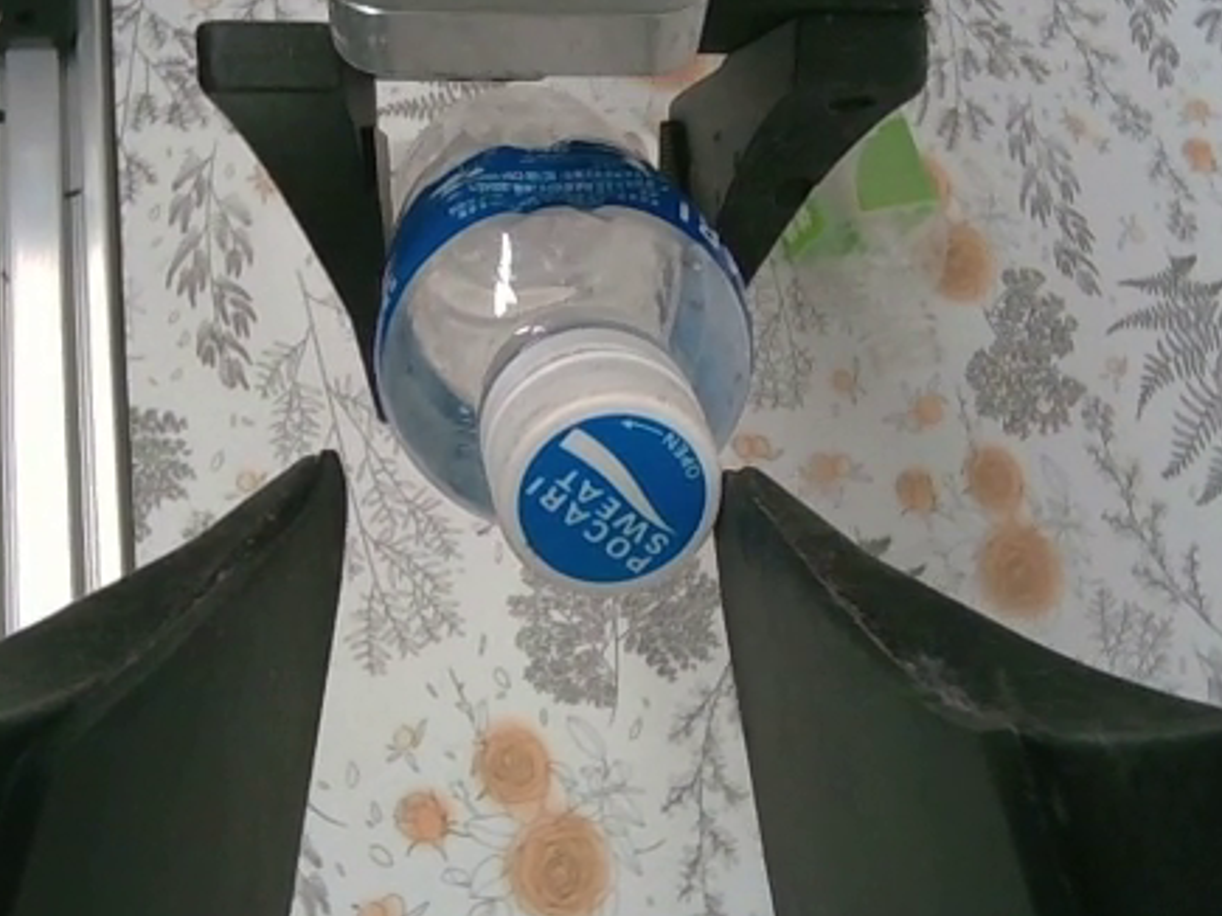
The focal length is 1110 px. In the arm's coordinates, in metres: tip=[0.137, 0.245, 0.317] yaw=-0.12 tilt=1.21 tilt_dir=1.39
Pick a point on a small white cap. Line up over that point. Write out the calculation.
Small white cap: at (596, 436)
Going straight down, the gripper lands at: (529, 488)
Error right in the picture ≈ 0.006 m
Error up in the picture ≈ 0.004 m
Picture right, in the arm's axes = (cos(yaw), sin(yaw)) = (cos(-0.12), sin(-0.12)) = (0.993, -0.120)
Picture up, in the arm's axes = (-sin(yaw), cos(yaw)) = (0.120, 0.993)
Move = error right · picture right + error up · picture up = 0.006 · (0.993, -0.120) + 0.004 · (0.120, 0.993) = (0.006, 0.003) m
New position = tip + move = (0.137, 0.245) + (0.006, 0.003) = (0.143, 0.248) m
Length of the move = √(0.006² + 0.003²) = 0.007 m
Lined up to begin with (within 0.02 m)? 0.007 < 0.02, so yes
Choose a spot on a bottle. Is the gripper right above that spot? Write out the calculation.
Bottle: at (566, 338)
Going straight down, the gripper lands at: (529, 488)
Error right in the picture ≈ 0.004 m
Error up in the picture ≈ 0.020 m
Picture right, in the arm's axes = (cos(yaw), sin(yaw)) = (cos(-0.12), sin(-0.12)) = (0.993, -0.120)
Picture up, in the arm's axes = (-sin(yaw), cos(yaw)) = (0.120, 0.993)
Move = error right · picture right + error up · picture up = 0.004 · (0.993, -0.120) + 0.020 · (0.120, 0.993) = (0.006, 0.019) m
New position = tip + move = (0.137, 0.245) + (0.006, 0.019) = (0.143, 0.264) m
Length of the move = √(0.006² + 0.019²) = 0.01992 m
Lined up (within 0.02 m)? 0.01992 < 0.02, so yes
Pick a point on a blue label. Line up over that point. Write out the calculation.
Blue label: at (613, 498)
Going straight down, the gripper lands at: (529, 488)
Error right in the picture ≈ 0.009 m
Error up in the picture ≈ -0.003 m
Picture right, in the arm's axes = (cos(yaw), sin(yaw)) = (cos(-0.12), sin(-0.12)) = (0.993, -0.120)
Picture up, in the arm's axes = (-sin(yaw), cos(yaw)) = (0.120, 0.993)
Move = error right · picture right + error up · picture up = 0.009 · (0.993, -0.120) + (-0.003) · (0.120, 0.993) = (0.009, -0.004) m
New position = tip + move = (0.137, 0.245) + (0.009, -0.004) = (0.146, 0.241) m
Length of the move = √(0.009² + (-0.004)²) = 0.010 m
Lined up to begin with (within 0.02 m)? 0.010 < 0.02, so yes
